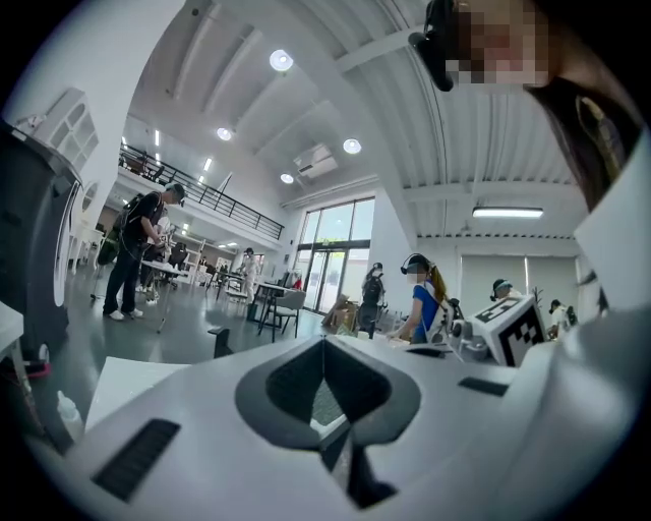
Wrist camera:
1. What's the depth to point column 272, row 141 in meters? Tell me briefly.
Close to 4.69 m.
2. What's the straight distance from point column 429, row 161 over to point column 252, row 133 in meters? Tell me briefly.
Somewhere around 6.06 m.
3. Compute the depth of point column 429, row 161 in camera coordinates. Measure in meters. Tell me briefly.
Approximately 1.47 m.
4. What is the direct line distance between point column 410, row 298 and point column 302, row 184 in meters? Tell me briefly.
About 5.68 m.
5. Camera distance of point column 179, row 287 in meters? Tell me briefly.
That's 3.26 m.
